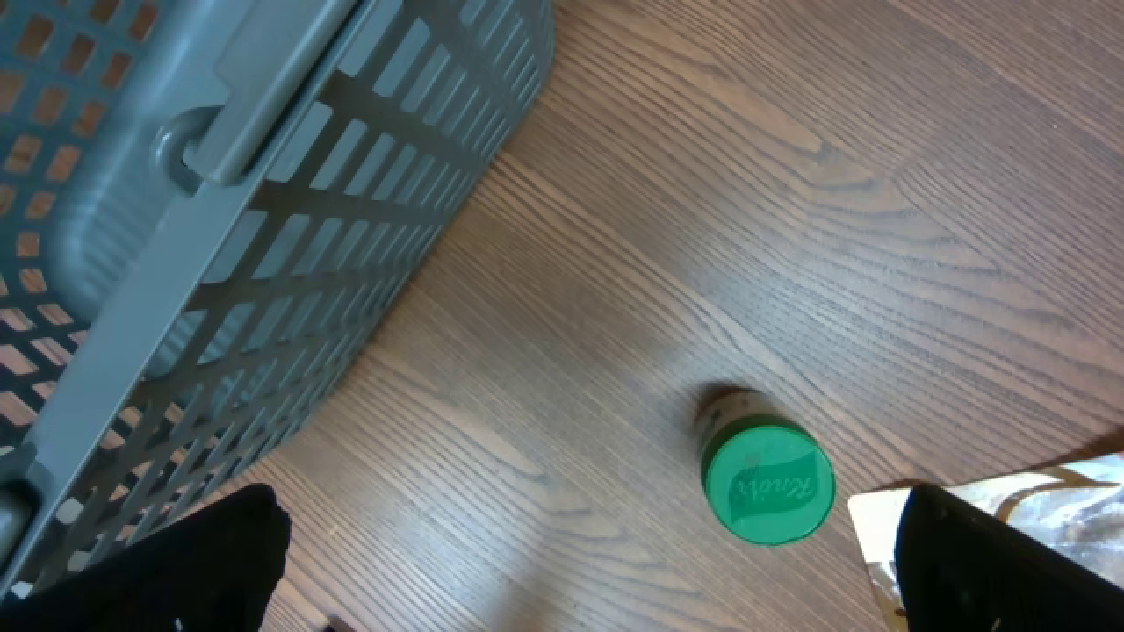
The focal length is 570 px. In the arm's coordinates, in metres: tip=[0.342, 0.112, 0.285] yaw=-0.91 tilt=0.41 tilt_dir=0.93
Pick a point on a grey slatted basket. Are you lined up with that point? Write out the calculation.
Grey slatted basket: at (252, 141)
Going straight down, the gripper lands at: (613, 340)
Error right in the image ≈ -0.080 m
Error up in the image ≈ 0.073 m
Image right, in the arm's axes = (cos(yaw), sin(yaw)) = (cos(-0.91), sin(-0.91)) = (0.614, -0.790)
Image up, in the arm's axes = (-sin(yaw), cos(yaw)) = (0.790, 0.614)
Move = error right * image right + error up * image up = -0.080 * (0.614, -0.790) + 0.073 * (0.790, 0.614) = (0.009, 0.108) m
New position = tip + move = (0.342, 0.112) + (0.009, 0.108) = (0.351, 0.220) m
Length of the move = sqrt(0.009^2 + 0.108^2) = 0.108 m
Lined up (within 0.02 m)? 0.108 >= 0.02, so no
